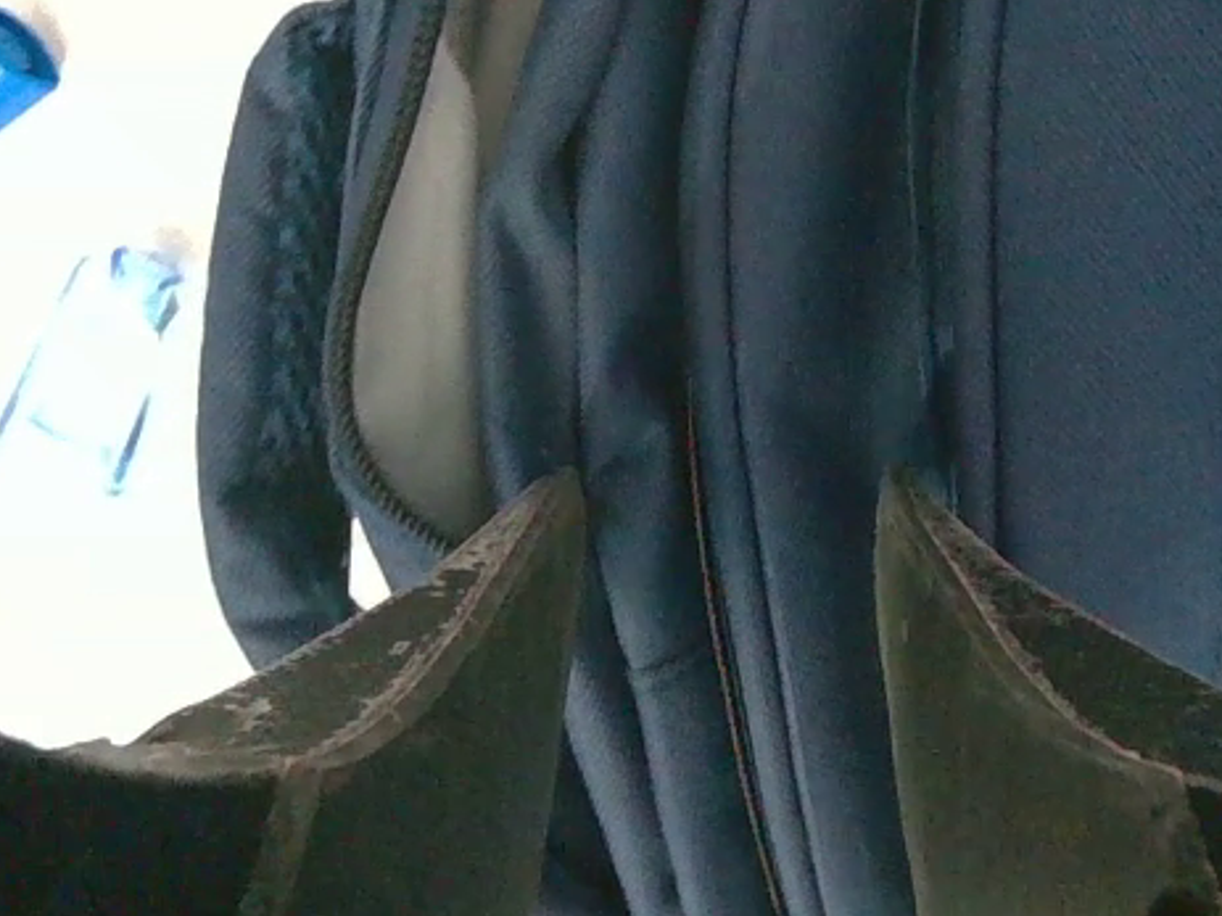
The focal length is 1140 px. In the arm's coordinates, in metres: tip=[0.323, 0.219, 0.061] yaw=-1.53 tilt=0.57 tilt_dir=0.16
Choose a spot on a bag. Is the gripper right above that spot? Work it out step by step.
Bag: at (1152, 138)
Going straight down, the gripper lands at: (726, 506)
Offset right in the image ≈ 0.051 m
Offset up in the image ≈ 0.048 m
Image right, in the arm's axes = (cos(yaw), sin(yaw)) = (cos(-1.53), sin(-1.53)) = (0.041, -0.999)
Image up, in the arm's axes = (-sin(yaw), cos(yaw)) = (0.999, 0.041)
Move = offset right * image right + offset up * image up = 0.051 * (0.041, -0.999) + 0.048 * (0.999, 0.041) = (0.050, -0.049) m
Goal = tip + move = (0.323, 0.219) + (0.050, -0.049) = (0.373, 0.170) m
Length of the move = sqrt(0.050^2 + (-0.049)^2) = 0.070 m
Lined up (within 0.02 m)? 0.070 >= 0.02, so no
